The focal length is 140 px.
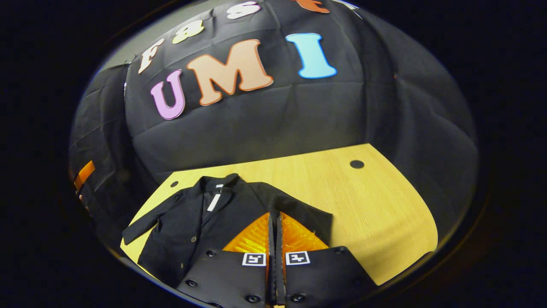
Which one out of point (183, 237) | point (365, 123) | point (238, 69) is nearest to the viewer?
point (183, 237)

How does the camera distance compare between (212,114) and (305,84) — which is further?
(212,114)

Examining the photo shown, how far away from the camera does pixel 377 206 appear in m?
0.280

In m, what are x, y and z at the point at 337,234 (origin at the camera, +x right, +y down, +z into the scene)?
(0.150, 0.169, 0.256)

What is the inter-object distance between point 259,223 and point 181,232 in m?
0.369

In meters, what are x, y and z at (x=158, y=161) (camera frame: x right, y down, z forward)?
(-0.831, -0.054, 0.790)

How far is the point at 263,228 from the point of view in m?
0.112

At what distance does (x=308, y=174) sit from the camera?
1.591 ft

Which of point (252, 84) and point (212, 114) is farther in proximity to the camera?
point (212, 114)

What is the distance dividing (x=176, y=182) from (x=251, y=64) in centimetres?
78.2

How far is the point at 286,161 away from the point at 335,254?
0.545m

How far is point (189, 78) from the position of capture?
483mm

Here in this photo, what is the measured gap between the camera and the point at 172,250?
24.9 centimetres

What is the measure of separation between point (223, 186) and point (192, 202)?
145 mm

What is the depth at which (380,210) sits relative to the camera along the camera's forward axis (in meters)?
0.266

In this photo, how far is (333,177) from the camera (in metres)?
0.435

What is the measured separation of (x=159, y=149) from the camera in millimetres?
736

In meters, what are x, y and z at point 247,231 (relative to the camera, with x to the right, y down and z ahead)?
(-0.019, 0.060, 0.105)

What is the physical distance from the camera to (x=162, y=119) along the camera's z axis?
0.613m

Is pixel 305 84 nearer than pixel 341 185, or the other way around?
pixel 341 185

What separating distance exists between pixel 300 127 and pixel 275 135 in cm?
12.4

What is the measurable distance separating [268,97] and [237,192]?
454mm

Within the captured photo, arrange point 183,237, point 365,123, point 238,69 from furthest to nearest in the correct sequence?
point 365,123, point 238,69, point 183,237
